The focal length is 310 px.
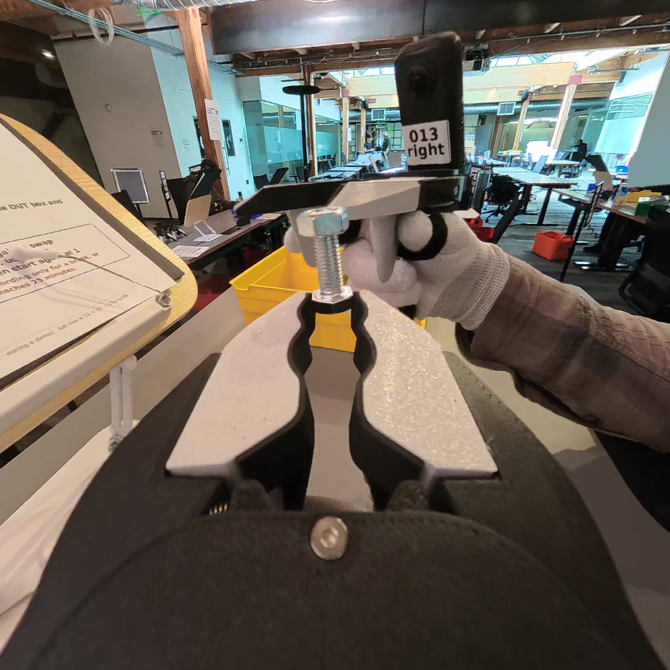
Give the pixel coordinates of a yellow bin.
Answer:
(278, 285)

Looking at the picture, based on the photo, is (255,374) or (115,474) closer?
(115,474)

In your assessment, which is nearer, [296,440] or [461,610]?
[461,610]

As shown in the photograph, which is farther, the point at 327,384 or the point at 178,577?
the point at 327,384

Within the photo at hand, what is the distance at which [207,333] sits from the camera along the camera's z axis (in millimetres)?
542

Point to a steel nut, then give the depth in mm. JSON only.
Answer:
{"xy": [332, 298], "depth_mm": 121}

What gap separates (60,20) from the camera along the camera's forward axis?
15.026ft

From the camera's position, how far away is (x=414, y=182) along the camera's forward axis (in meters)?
0.16

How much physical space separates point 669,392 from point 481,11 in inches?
172.01

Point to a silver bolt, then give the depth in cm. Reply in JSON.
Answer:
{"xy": [328, 257], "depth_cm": 11.3}

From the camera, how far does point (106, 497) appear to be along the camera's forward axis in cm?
5.9

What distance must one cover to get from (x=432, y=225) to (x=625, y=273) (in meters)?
4.74

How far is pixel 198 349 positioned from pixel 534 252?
16.359 feet

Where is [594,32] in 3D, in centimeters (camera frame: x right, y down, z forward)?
(418.0, -489.5, 485.0)

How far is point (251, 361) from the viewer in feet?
0.29

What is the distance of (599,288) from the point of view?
10.647ft

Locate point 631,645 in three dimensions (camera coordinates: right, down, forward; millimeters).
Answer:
(40, 42, 44)

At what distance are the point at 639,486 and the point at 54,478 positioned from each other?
55.3 cm

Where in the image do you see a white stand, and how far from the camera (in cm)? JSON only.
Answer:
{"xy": [42, 257], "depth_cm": 21.3}

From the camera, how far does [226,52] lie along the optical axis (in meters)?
3.53

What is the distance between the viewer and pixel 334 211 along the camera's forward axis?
10.6 cm
